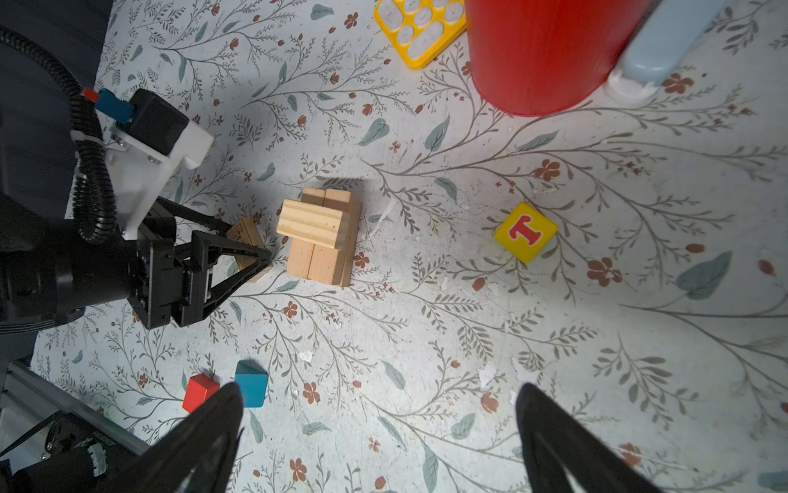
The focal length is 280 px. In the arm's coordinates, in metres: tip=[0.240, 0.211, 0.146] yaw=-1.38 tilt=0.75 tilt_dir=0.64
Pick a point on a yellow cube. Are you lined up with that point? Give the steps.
Yellow cube: pixel (526, 231)
Spot straight below the gripper: (442, 341)
Error right in the image: about 0.064 m
Error up in the image: about 0.072 m
Image right, in the arm's axes = (cos(yaw), sin(yaw)) = (cos(-1.38), sin(-1.38)) = (0.190, -0.982)
Image up, in the arm's axes = (-sin(yaw), cos(yaw)) = (0.982, 0.190)
Move = error right * image right + error up * image up = 0.064 * (0.190, -0.982) + 0.072 * (0.982, 0.190) = (0.083, -0.049) m
Target = tip + move = (0.240, 0.211) + (0.083, -0.049) = (0.323, 0.162) m
Length of the move = sqrt(0.083^2 + (-0.049)^2) = 0.096 m
Lined up (within 0.02 m)? 0.096 >= 0.02, so no
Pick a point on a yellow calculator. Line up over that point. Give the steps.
Yellow calculator: pixel (420, 24)
Spot straight below the gripper: (442, 341)
Error right in the image: about -0.003 m
Error up in the image: about 0.255 m
Image right, in the arm's axes = (cos(yaw), sin(yaw)) = (cos(-1.38), sin(-1.38)) = (0.190, -0.982)
Image up, in the arm's axes = (-sin(yaw), cos(yaw)) = (0.982, 0.190)
Move = error right * image right + error up * image up = -0.003 * (0.190, -0.982) + 0.255 * (0.982, 0.190) = (0.250, 0.051) m
Target = tip + move = (0.240, 0.211) + (0.250, 0.051) = (0.490, 0.262) m
Length of the move = sqrt(0.250^2 + 0.051^2) = 0.255 m
Already lined up (within 0.02 m)? 0.255 >= 0.02, so no
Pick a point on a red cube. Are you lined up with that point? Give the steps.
Red cube: pixel (203, 387)
Spot straight below the gripper: (442, 341)
Error right in the image: about -0.243 m
Error up in the image: about -0.052 m
Image right, in the arm's axes = (cos(yaw), sin(yaw)) = (cos(-1.38), sin(-1.38)) = (0.190, -0.982)
Image up, in the arm's axes = (-sin(yaw), cos(yaw)) = (0.982, 0.190)
Move = error right * image right + error up * image up = -0.243 * (0.190, -0.982) + (-0.052) * (0.982, 0.190) = (-0.097, 0.229) m
Target = tip + move = (0.240, 0.211) + (-0.097, 0.229) = (0.143, 0.440) m
Length of the move = sqrt((-0.097)^2 + 0.229^2) = 0.249 m
Lined up (within 0.02 m)? 0.249 >= 0.02, so no
